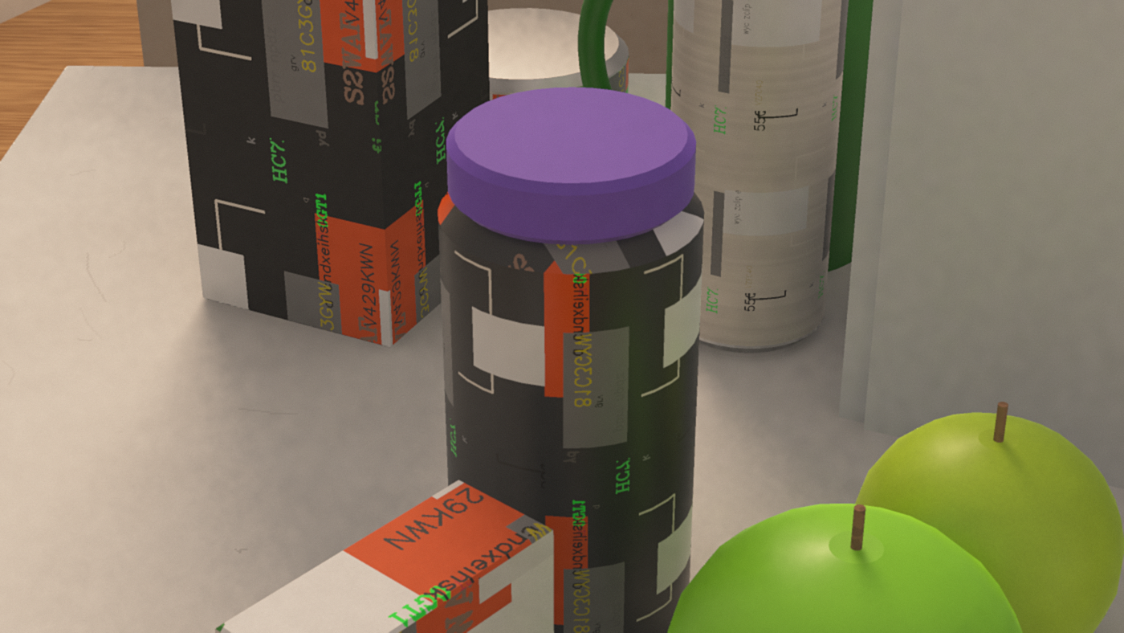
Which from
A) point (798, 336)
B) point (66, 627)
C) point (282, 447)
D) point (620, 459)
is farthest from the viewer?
point (798, 336)

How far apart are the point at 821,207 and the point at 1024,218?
87mm

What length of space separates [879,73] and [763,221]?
0.078 m

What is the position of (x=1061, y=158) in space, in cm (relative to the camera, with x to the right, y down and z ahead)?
(13.5, -4.3, 51.7)

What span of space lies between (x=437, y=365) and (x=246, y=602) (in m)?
0.130

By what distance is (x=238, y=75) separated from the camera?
60.2cm

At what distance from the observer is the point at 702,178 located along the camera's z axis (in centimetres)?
59.4

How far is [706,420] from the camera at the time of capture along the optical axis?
0.587m

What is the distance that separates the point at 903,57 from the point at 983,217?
5.1cm

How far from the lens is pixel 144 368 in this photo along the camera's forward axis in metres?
0.614

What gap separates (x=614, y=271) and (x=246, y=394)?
0.698 ft

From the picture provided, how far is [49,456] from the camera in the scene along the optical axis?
1.870ft

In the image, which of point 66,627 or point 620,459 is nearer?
point 620,459

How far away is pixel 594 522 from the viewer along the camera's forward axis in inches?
17.90

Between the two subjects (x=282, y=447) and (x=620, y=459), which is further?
(x=282, y=447)

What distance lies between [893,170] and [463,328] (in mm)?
158

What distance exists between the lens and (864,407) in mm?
583

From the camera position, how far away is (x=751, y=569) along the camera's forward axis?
0.407m

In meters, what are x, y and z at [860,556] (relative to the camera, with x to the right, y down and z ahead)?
(0.063, 0.050, 0.403)

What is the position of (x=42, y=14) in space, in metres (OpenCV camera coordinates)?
(-0.918, -0.535, 3.381)

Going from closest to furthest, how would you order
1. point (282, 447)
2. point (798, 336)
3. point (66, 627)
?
point (66, 627)
point (282, 447)
point (798, 336)

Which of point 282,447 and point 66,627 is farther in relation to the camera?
point 282,447

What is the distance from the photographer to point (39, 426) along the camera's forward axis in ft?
1.918
